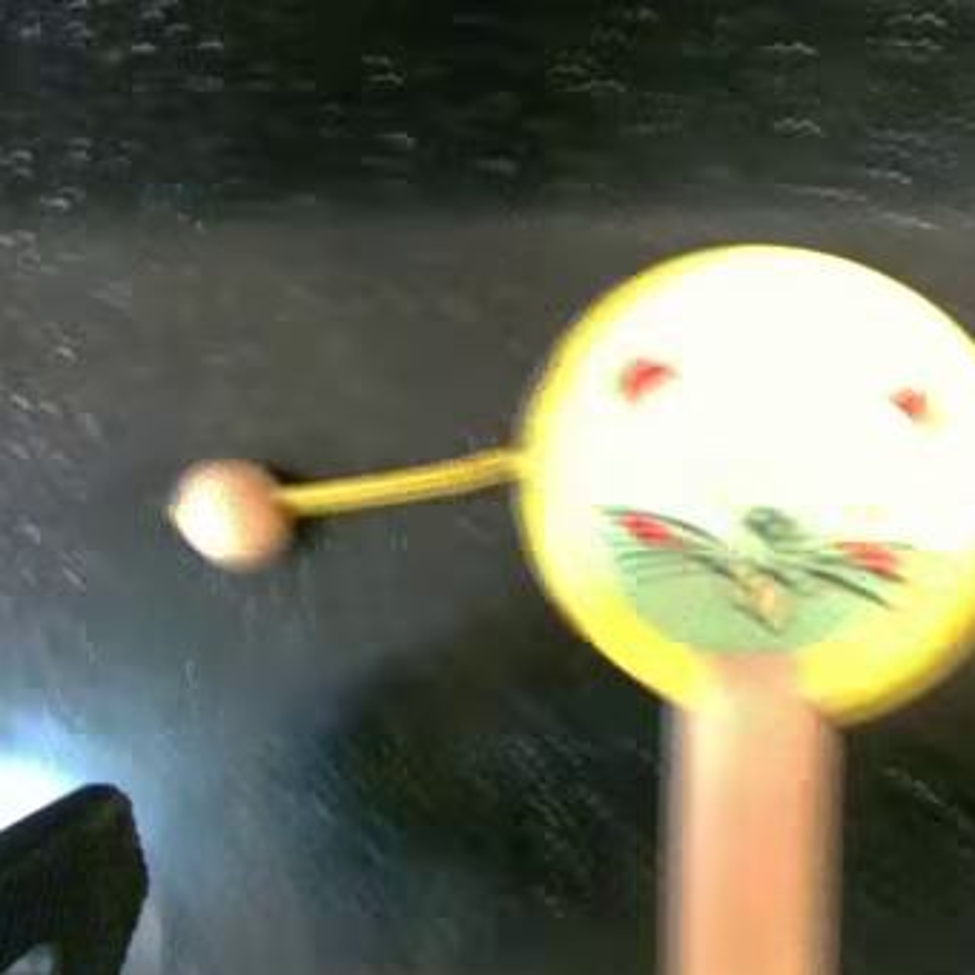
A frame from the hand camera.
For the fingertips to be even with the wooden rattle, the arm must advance 1.5 centimeters.
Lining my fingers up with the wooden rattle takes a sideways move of 1.6 centimeters right.
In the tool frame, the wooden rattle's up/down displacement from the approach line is 1.8 centimeters up.
